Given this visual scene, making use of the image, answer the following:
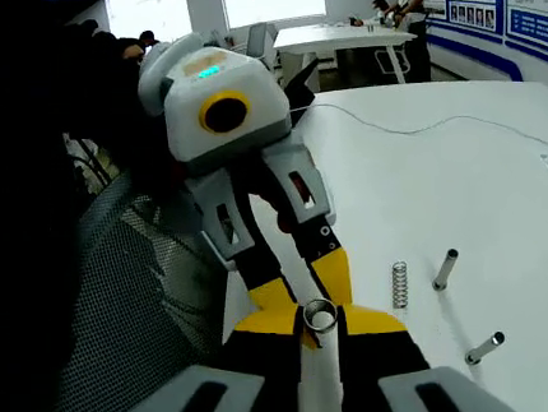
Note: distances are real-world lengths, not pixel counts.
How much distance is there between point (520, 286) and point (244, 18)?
472.6 cm

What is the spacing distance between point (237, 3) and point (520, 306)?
15.686ft

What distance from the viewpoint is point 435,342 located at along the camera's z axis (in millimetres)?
197

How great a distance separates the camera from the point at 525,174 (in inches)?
12.08

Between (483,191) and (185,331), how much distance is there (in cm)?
45.1

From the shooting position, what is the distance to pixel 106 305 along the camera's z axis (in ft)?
0.702

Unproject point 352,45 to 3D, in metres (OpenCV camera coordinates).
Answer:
(0.573, -1.249, 1.758)

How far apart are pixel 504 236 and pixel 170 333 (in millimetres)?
422

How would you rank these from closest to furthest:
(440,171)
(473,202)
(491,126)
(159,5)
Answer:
(473,202)
(440,171)
(491,126)
(159,5)

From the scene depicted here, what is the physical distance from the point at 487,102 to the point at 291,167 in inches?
27.93

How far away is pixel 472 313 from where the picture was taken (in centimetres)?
20.2

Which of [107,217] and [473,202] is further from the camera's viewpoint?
[473,202]

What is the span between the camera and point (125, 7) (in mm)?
3276

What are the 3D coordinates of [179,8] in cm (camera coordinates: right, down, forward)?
(-178.3, -320.3, 343.6)

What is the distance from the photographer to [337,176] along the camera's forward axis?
0.419 m

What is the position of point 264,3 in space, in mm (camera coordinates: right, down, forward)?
(-302, -3224, 3448)

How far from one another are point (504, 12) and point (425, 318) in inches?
118.63

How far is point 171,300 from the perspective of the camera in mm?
292

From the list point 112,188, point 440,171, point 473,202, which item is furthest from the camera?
point 440,171

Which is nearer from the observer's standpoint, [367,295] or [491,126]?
[367,295]

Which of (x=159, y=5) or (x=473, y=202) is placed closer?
(x=473, y=202)

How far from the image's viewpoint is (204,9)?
349.4 centimetres

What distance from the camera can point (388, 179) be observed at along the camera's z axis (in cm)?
38.6
